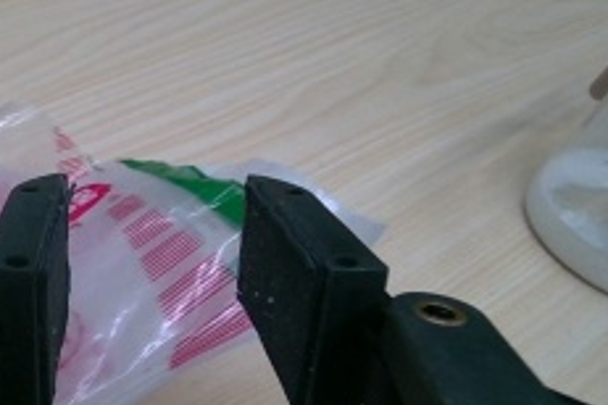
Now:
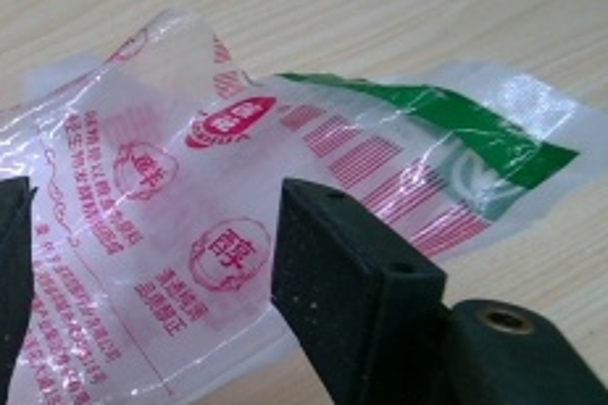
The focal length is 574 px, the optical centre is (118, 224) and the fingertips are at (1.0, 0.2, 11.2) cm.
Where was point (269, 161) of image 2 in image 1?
[95, 250]
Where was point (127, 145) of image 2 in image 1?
out of view
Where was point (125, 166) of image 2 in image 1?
out of view
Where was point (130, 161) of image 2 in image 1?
out of view
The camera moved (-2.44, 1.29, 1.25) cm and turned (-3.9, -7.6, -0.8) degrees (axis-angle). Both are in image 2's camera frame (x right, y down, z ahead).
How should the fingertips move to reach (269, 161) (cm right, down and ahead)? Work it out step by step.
In image 1: (95, 250)
Lens distortion: small
With the camera's turn undone = (95, 250) rotated by (3.9, 7.6, 0.8) degrees = (171, 211)
Shift in x = 171 - 269 = -98 px
Pixels from centre = 171 - 118 = 53 px
Depth = (focal length × move right - pixels from centre × move ahead) / shift = (574 × (-2.44) - 53 × 1.25) / (-98) = (-1400.56 - 66.25) / (-98) = -1466.81 / (-98) = 15.0 cm
Right of the camera = (x - centre x) × depth / focal length = (269 - 118) × 15.0 / 574 = 3.9 cm
Down from the camera = (y - centre y) × depth / focal length = (161 - 224) × 15.0 / 574 = -1.6 cm
Offset = (right, down, depth) - fingertips = (3.9, -1.6, 15.0) - (1.0, 0.2, 11.2) = (2.9, -1.8, 3.8) cm
Between the fingers? no
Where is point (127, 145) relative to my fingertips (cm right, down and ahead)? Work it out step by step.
In image 1: out of view, so can't triangulate
Depth by eye ≈ 16.5 cm
Right of the camera = (x - centre x) × depth / focal length = (127 - 118) × 16.5 / 574 = 0.3 cm
Down from the camera = (y - centre y) × depth / focal length = (145 - 224) × 16.5 / 574 = -2.3 cm
Offset = (right, down, depth) - fingertips = (0.3, -2.3, 16.5) - (1.0, 0.2, 11.2) = (-0.7, -2.5, 5.3) cm
Between the fingers? no
